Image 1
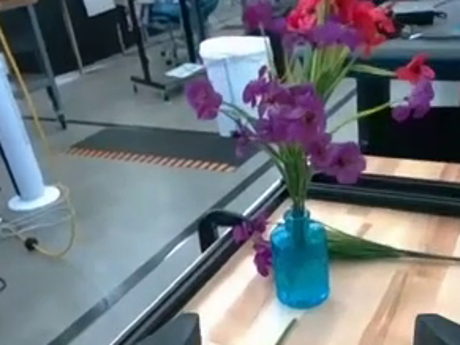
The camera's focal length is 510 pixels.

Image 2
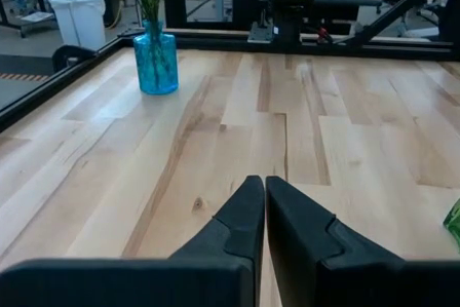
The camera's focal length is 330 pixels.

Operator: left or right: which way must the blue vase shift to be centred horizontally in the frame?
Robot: right
